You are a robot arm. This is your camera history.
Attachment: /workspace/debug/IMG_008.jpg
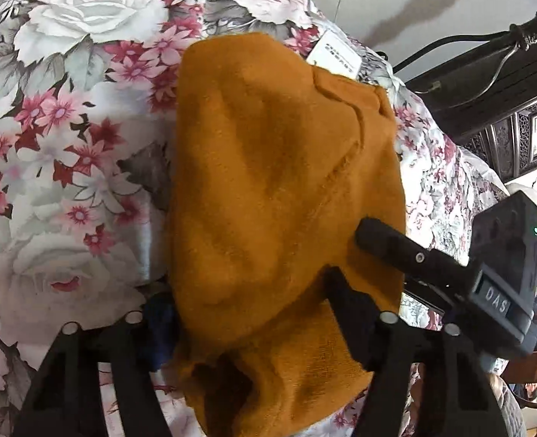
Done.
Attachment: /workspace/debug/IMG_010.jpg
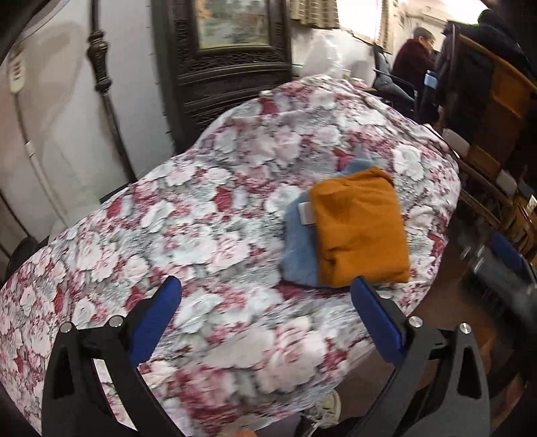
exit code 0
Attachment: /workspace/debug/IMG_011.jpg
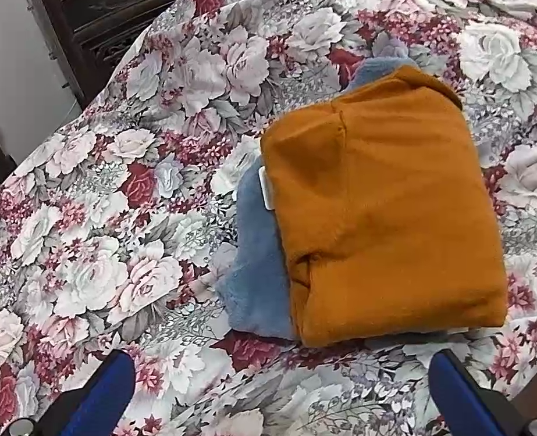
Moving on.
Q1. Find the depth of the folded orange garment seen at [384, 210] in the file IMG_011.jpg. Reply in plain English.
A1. It's roughly 0.30 m from the lens.

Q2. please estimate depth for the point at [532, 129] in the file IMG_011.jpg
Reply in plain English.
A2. It's roughly 0.33 m from the lens.

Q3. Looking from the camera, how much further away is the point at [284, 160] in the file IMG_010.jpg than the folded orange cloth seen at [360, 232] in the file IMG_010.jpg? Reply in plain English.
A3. Roughly 0.30 m.

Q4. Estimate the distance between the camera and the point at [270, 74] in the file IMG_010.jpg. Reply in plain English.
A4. About 0.90 m.

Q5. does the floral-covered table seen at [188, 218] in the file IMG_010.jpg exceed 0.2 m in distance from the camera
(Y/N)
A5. Y

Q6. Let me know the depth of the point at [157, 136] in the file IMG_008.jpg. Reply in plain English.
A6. Its depth is about 0.13 m.

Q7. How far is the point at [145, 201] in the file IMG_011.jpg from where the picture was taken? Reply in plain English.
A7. Somewhere near 0.59 m.

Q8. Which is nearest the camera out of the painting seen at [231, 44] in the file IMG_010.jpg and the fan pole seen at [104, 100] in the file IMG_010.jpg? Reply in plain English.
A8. The fan pole, it seems.

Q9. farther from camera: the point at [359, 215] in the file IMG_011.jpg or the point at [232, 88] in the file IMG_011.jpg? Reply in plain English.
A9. The point at [232, 88] in the file IMG_011.jpg is more distant.

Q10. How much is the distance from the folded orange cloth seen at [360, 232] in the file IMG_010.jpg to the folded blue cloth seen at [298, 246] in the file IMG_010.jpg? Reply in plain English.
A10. Around 0.14 m.

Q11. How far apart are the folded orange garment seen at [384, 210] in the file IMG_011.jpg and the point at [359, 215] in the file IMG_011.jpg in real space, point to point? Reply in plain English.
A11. About 0.02 m apart.

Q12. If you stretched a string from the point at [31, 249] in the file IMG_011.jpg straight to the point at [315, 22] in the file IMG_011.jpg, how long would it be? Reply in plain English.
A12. Around 0.63 m.

